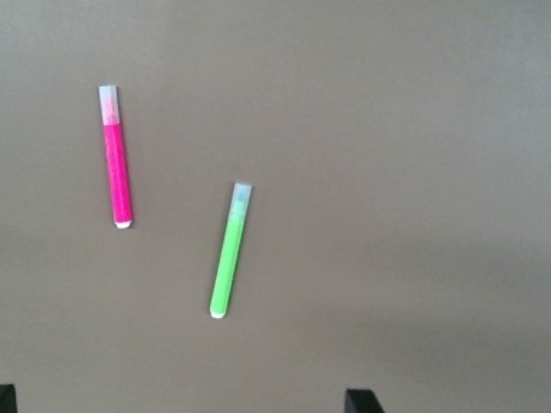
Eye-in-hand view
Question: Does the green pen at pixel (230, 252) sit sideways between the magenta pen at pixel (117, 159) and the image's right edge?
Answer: yes

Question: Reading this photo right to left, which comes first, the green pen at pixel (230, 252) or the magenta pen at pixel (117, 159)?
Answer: the green pen

